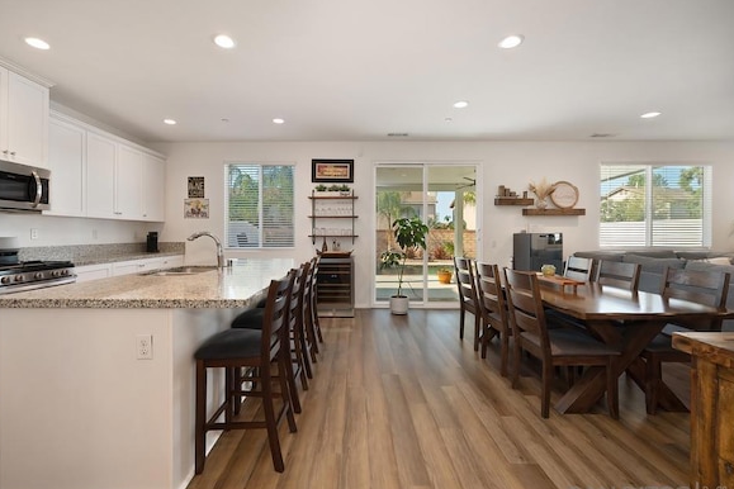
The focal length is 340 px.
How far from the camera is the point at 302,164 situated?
18.1ft

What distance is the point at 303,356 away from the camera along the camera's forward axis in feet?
9.06

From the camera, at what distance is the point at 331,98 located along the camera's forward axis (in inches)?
148

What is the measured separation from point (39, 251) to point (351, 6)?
4045 millimetres

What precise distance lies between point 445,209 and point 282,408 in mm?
4310

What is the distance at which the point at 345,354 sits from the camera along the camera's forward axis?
3417mm

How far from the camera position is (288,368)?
7.02 ft

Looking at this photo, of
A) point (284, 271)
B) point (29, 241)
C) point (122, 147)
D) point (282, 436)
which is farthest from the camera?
point (122, 147)

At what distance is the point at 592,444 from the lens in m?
2.02

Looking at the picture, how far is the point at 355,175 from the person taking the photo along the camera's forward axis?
5563 millimetres

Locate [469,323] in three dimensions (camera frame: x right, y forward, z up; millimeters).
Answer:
(1385, 4731, -1079)

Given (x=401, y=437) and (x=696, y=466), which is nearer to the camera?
(x=696, y=466)

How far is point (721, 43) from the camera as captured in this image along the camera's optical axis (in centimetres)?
286

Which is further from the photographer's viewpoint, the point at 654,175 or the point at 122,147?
the point at 654,175

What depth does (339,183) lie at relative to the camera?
18.2 feet

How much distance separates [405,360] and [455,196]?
10.9 ft

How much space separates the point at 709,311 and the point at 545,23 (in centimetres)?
214

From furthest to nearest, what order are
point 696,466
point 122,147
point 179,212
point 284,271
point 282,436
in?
point 179,212, point 122,147, point 284,271, point 282,436, point 696,466

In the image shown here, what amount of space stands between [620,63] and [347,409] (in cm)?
373

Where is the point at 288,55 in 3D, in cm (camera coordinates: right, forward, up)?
(-66, 284, 159)

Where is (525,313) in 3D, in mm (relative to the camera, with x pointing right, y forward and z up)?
(1223, 2718, -537)

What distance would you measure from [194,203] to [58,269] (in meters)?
2.55

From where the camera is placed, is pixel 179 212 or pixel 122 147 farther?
pixel 179 212
